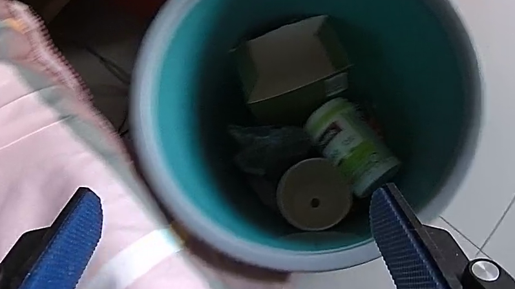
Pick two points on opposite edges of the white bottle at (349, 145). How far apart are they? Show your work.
Actual size: about 5.0 cm
Edges: (330, 162), (372, 128)
Apparent size = sqrt((372 - 330)^2 + (162 - 128)^2) = 54 px
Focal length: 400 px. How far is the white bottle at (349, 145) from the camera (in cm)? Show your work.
Depth = focal length * actual size / apparent size = 400 * 5.0 / 54 = 37.0 cm
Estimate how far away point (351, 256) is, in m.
0.20
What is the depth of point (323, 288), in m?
0.57
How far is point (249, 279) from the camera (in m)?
0.21
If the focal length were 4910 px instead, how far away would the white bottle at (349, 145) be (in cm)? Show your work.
Depth = focal length * actual size / apparent size = 4910 * 5.0 / 54 = 454.6 cm
